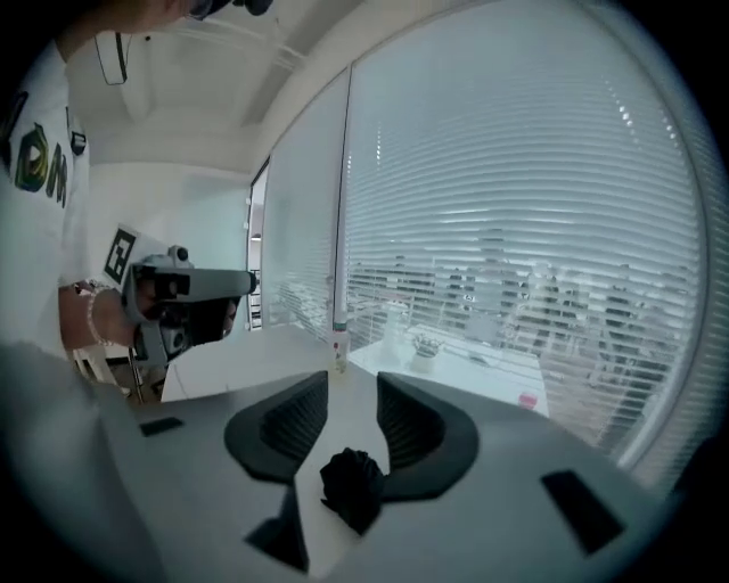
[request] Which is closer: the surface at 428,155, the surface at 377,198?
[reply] the surface at 428,155
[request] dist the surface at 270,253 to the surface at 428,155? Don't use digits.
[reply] forty-seven inches
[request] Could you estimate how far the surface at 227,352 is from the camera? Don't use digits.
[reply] twenty inches
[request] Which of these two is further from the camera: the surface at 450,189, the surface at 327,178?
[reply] the surface at 327,178
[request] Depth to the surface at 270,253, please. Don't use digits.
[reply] forty-six inches
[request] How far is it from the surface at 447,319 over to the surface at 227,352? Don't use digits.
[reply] thirty inches
